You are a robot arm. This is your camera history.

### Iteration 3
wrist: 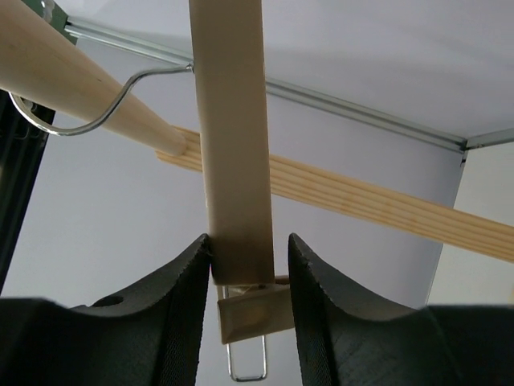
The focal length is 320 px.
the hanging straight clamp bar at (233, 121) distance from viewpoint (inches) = 5.0
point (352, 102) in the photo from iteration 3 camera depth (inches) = 28.2

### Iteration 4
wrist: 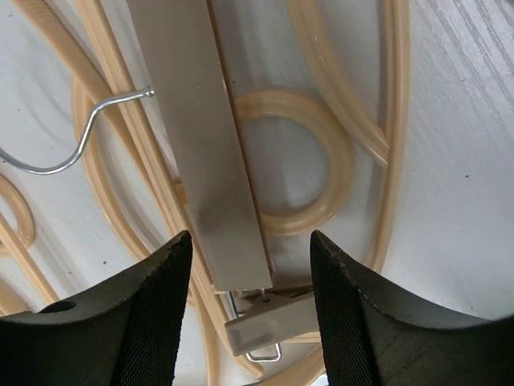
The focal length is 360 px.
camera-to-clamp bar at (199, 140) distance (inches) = 5.4

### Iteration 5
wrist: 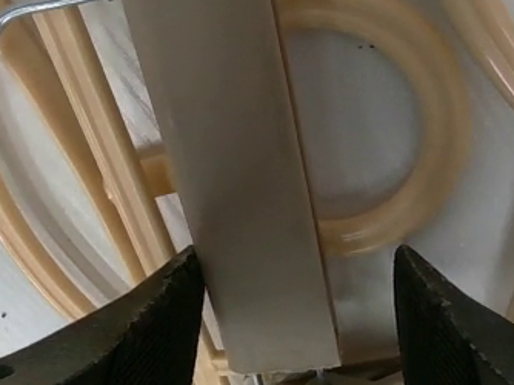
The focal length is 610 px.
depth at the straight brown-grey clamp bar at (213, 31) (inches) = 4.3
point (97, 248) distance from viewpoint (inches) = 6.8
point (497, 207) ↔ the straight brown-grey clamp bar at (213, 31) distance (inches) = 2.9
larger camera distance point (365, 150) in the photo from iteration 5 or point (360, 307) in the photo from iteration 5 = point (360, 307) in the photo from iteration 5
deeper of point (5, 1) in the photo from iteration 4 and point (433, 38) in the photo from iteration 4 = point (5, 1) in the photo from iteration 4
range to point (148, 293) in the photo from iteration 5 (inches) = 4.4
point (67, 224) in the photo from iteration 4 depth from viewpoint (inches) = 8.2
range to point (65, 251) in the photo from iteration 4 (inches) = 8.7
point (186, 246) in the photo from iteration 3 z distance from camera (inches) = 28.9
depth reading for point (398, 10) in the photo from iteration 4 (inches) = 4.5
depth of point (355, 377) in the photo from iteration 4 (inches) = 3.1
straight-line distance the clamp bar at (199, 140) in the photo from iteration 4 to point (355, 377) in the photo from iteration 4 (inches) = 3.7
